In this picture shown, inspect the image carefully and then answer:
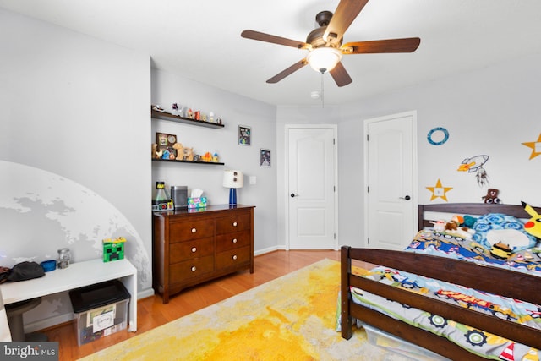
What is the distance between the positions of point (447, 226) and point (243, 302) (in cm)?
242

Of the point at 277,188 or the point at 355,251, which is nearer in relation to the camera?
the point at 355,251

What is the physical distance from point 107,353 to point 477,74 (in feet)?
14.8

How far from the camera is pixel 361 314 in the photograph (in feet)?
5.31

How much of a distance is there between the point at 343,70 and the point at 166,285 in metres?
2.54

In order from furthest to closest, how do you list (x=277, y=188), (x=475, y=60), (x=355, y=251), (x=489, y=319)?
(x=277, y=188) → (x=475, y=60) → (x=355, y=251) → (x=489, y=319)

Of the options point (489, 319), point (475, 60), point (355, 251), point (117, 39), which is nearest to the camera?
point (489, 319)

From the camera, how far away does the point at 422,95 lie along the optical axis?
3234 mm

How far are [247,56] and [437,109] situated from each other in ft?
8.43

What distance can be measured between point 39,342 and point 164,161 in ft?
5.91

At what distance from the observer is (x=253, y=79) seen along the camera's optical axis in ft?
9.95

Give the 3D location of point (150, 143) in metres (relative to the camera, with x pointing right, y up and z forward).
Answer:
(-1.25, 0.39, 2.46)

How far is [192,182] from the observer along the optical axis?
304cm

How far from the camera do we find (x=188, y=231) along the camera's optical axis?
2447 millimetres

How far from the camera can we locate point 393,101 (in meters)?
3.52

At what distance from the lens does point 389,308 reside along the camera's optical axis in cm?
147

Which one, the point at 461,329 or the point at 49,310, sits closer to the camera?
the point at 461,329

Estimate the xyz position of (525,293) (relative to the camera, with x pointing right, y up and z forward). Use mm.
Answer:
(1158, -515, 1065)

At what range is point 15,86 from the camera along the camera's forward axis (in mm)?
1812

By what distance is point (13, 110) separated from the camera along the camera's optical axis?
180cm

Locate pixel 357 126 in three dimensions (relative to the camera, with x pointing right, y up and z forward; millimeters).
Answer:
(1454, 899, 3896)

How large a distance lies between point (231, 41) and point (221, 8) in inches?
16.1
